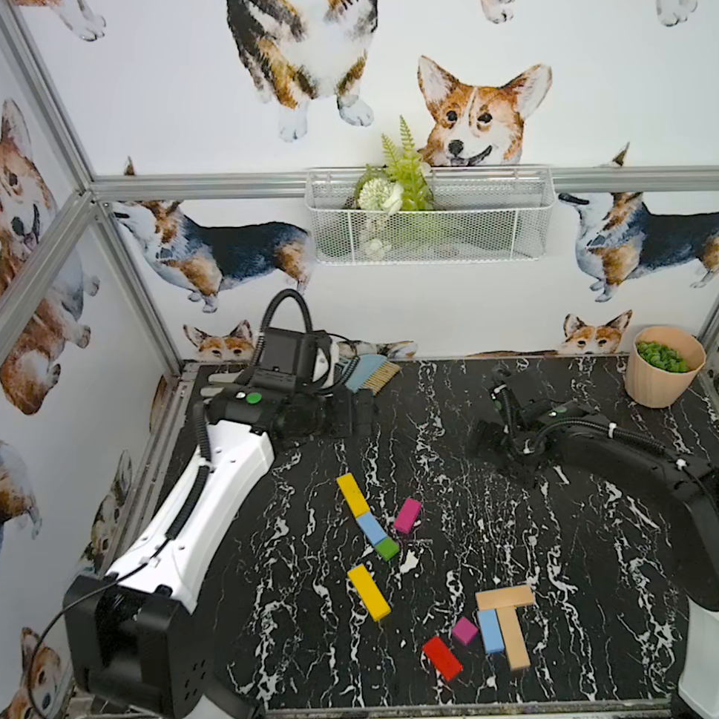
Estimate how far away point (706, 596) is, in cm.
53.3
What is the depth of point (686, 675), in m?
0.65
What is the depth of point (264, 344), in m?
0.64
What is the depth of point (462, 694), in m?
0.81
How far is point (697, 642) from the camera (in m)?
0.61
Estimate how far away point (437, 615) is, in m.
0.88
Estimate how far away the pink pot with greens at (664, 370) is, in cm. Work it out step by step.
Actual size ≈ 17.0 cm
Opposite edges: (652, 410), (675, 329)
Size in the image = √((675 - 652)² + (410 - 329)²) = 84 px
Focal length ≈ 550 px
Distance from the camera = focal length × actual size / size in the image = 550 × 17.0 / 84 = 111.3 cm
